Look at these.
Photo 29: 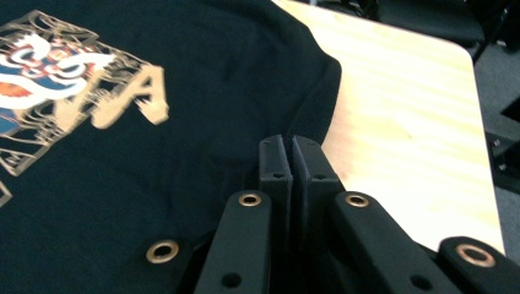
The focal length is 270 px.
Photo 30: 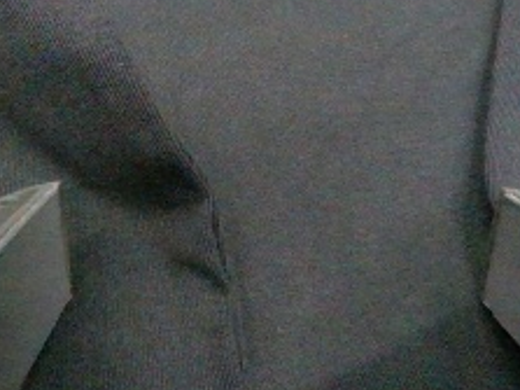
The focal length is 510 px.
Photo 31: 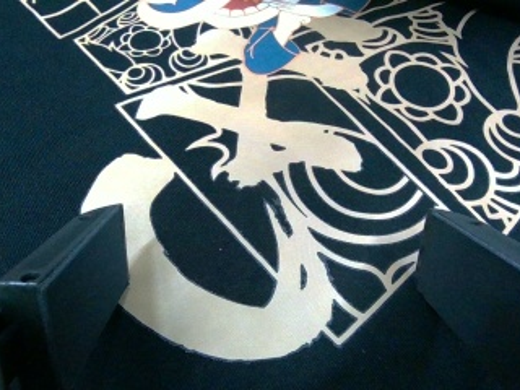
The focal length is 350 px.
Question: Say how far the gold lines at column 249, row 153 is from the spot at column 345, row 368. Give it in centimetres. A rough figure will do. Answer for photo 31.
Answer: 7

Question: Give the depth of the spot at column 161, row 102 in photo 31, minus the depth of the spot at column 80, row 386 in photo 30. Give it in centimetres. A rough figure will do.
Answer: 5

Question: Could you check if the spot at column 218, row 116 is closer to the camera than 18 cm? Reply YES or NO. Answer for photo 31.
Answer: YES

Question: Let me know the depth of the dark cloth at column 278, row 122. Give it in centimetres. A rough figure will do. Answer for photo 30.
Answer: 12

